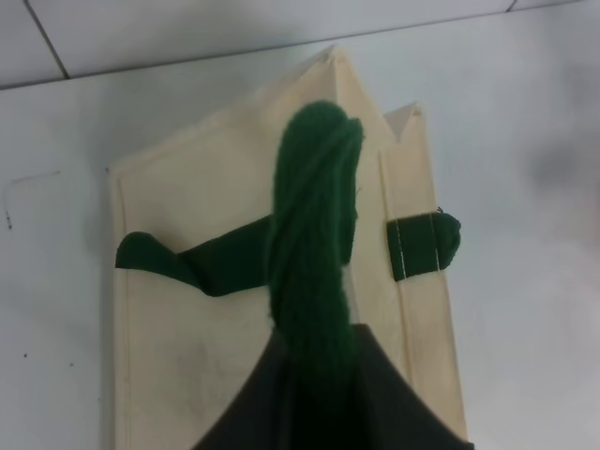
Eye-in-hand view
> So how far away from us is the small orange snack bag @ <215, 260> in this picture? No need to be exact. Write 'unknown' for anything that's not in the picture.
unknown
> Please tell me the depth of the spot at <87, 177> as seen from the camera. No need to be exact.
roughly 483 mm
